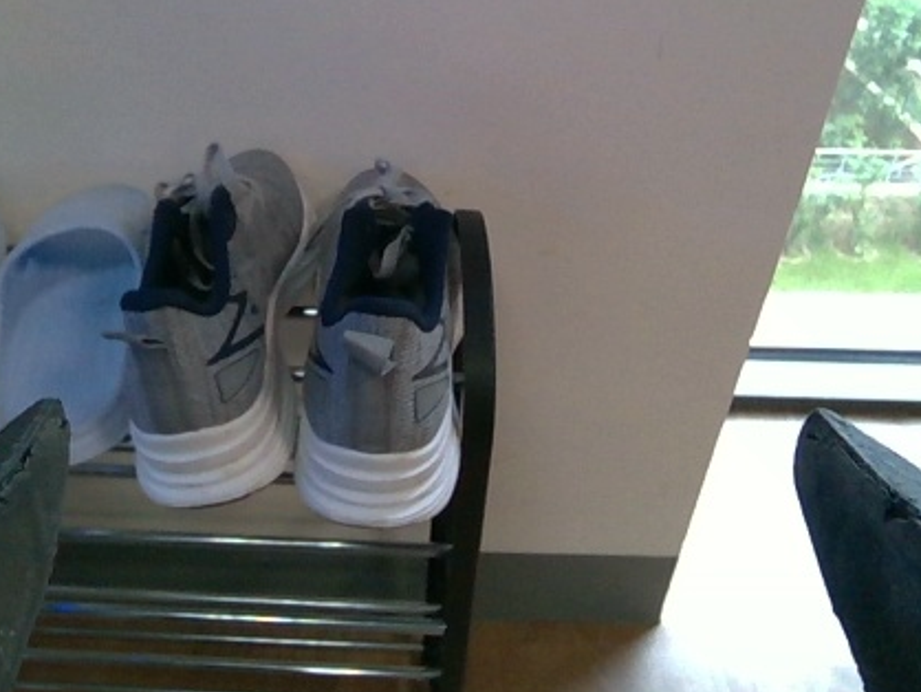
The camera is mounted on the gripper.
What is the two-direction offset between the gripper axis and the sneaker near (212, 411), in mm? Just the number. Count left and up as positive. +84, -228
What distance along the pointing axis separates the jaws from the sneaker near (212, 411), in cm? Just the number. 26.2
